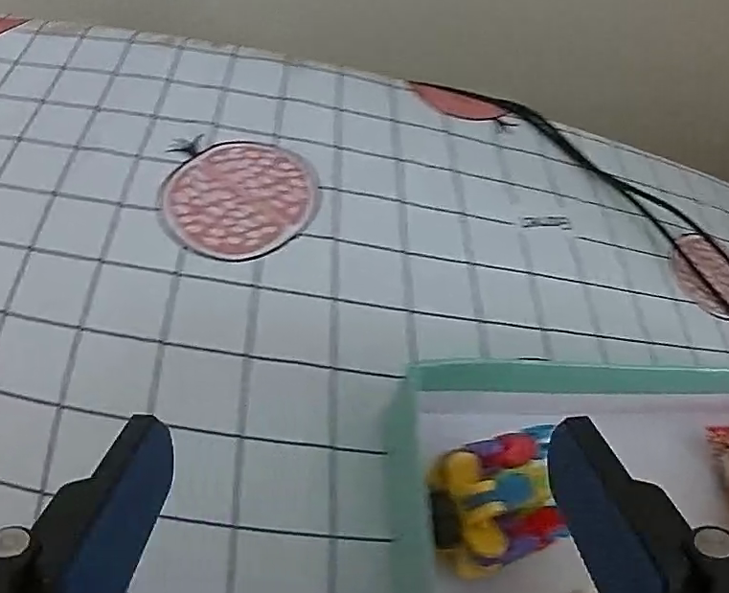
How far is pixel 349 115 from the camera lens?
288 mm

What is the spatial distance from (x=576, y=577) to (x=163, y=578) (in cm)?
13.0

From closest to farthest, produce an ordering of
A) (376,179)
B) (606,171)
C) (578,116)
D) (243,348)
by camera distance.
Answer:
(243,348), (376,179), (606,171), (578,116)

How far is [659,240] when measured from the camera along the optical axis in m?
0.299

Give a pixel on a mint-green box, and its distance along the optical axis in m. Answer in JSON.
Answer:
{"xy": [417, 532], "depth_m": 0.148}

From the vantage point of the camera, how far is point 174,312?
0.646ft

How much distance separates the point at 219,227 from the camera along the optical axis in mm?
225

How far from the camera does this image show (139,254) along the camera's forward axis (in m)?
0.207

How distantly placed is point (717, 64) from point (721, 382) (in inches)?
12.04

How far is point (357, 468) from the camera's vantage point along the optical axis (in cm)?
18.2

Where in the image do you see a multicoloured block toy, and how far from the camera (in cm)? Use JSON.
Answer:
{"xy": [499, 502], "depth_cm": 14.4}

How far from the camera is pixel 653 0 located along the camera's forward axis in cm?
34.6

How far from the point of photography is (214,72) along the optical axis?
28.2cm

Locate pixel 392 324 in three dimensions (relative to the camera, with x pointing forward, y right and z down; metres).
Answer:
(0.219, 0.010, 0.010)

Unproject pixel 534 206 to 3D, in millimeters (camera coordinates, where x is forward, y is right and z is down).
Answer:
(284, 85, -45)

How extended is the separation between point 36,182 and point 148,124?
0.061 metres

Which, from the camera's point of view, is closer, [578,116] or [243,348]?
[243,348]

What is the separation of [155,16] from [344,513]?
0.351 metres

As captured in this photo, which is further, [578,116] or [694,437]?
[578,116]
